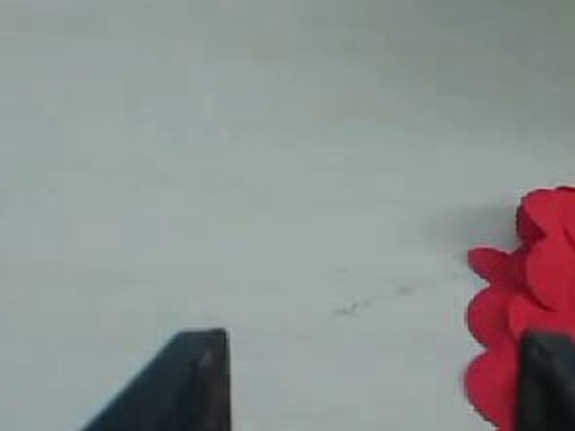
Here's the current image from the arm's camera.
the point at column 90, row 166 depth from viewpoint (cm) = 48
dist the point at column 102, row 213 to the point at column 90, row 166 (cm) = 4
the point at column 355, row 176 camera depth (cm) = 47
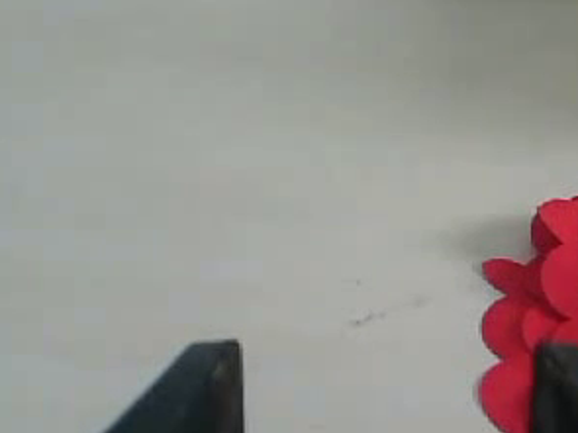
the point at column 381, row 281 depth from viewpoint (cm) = 31
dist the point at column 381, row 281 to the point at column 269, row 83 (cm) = 14
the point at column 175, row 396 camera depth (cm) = 10
